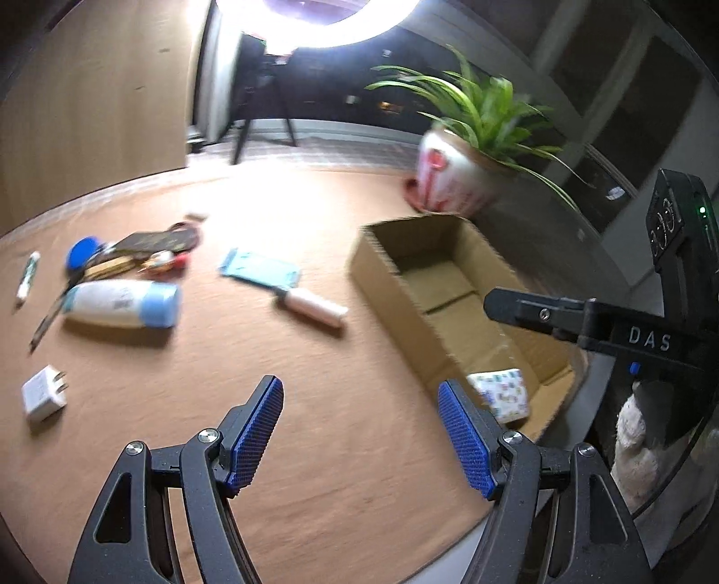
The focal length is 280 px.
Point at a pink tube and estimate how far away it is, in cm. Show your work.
Position in the image: (315, 308)
Edges: (274, 290), (343, 318)
Span in pixels = √((343 - 274)² + (318 - 290)²) = 74 px
Physical span ≈ 7.0 cm
Depth = focal length · physical span / span in pixels = 280 · 7.0 / 74 = 26.5 cm
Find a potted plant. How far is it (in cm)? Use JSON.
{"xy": [450, 180], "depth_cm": 35.7}
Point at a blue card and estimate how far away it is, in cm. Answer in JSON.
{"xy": [261, 270], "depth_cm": 26.8}
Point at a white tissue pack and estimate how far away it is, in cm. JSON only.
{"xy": [501, 391], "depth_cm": 23.4}
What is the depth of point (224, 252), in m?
0.27
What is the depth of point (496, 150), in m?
0.33
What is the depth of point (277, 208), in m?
0.34
